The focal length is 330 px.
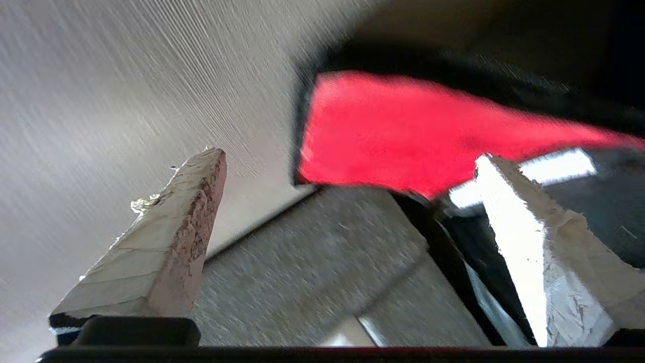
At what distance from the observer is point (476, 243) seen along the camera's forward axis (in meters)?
0.38

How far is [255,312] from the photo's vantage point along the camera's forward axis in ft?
2.22

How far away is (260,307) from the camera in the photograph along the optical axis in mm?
678
